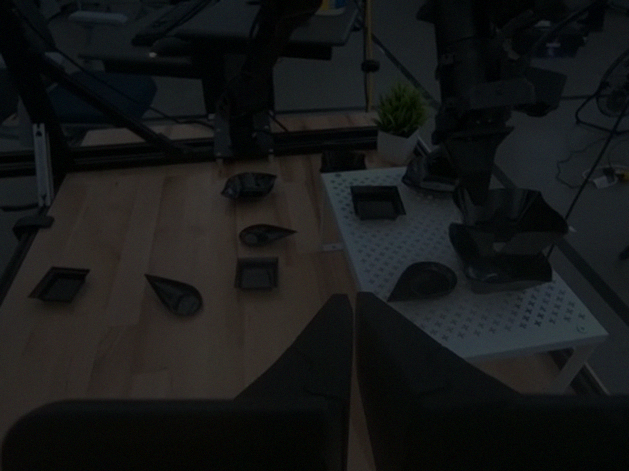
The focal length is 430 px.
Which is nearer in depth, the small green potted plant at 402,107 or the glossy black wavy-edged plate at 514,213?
glossy black wavy-edged plate
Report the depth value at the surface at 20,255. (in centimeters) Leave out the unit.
66.3
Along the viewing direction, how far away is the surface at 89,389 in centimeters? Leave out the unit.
49.7
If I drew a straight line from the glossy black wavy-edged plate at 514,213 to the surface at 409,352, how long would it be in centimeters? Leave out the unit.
37.1
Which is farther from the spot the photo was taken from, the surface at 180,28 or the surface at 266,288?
surface at 180,28
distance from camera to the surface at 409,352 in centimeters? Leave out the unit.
7.2
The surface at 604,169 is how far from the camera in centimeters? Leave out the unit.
260.8
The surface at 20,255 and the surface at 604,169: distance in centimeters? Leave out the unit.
301.3
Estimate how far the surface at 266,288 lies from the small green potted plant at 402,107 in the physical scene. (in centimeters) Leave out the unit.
44.5
